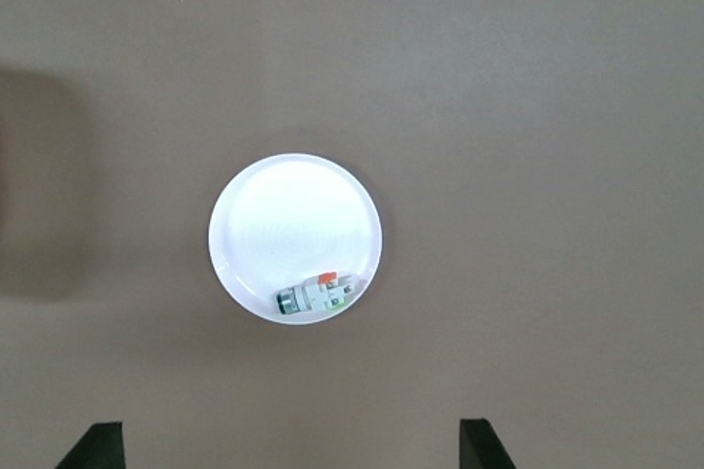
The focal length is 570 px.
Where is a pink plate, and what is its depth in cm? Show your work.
Pixel: (282, 228)
Opposite edges: (209, 239), (382, 239)
Apparent span = 382 - 209 = 173 px
Actual span ≈ 18.6 cm
Depth = focal length × actual span / apparent span = 570 × 18.6 / 173 = 61.3 cm
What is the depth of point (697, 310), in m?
0.625
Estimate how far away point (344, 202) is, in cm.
61.1
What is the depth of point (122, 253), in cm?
63.3
